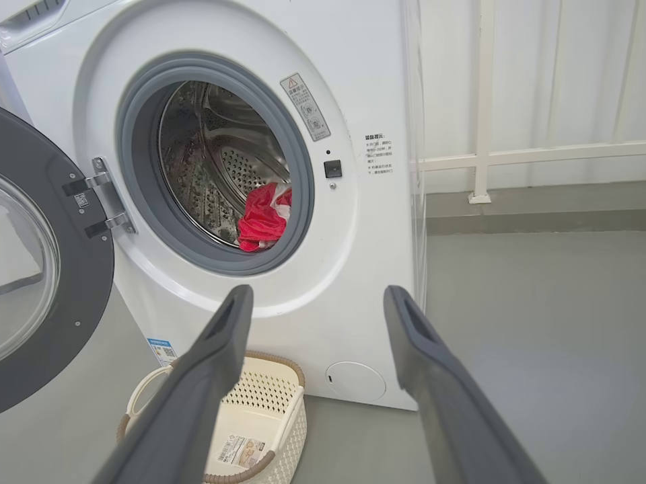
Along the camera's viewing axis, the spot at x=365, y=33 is 31.5cm out.
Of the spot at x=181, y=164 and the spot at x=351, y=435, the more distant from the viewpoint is the spot at x=181, y=164.
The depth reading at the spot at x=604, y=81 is 94.1cm.
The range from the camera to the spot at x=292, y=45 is 34.7cm.
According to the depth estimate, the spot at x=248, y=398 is 61.6cm from the camera.
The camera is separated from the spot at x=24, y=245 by 42.0cm.
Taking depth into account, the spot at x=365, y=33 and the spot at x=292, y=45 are 8.1cm apart.
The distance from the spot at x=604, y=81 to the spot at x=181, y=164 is 117.0cm.
